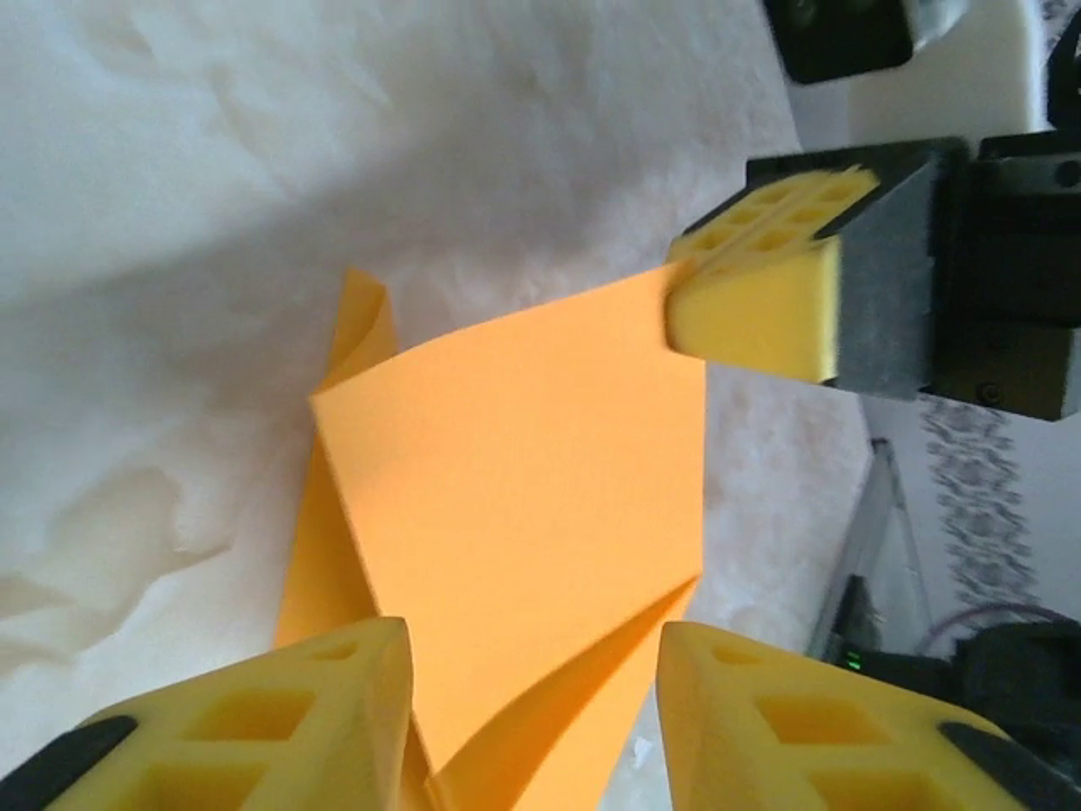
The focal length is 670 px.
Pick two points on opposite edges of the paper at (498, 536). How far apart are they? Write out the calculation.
Actual span ~ 10.9 cm
Edge pixels: (297, 531), (699, 542)
Span in the image = sqrt((699 - 297)**2 + (542 - 531)**2) = 402 px
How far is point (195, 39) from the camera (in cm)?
15.4
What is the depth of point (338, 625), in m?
0.166
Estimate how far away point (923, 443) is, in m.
0.665
